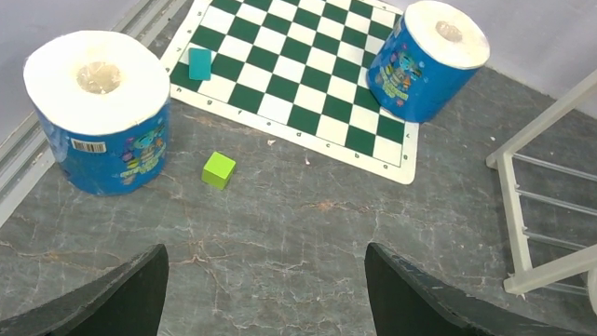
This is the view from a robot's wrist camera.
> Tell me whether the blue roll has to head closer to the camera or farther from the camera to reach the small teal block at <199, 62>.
farther
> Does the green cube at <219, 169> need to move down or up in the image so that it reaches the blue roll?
up
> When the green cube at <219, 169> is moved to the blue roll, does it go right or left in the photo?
left
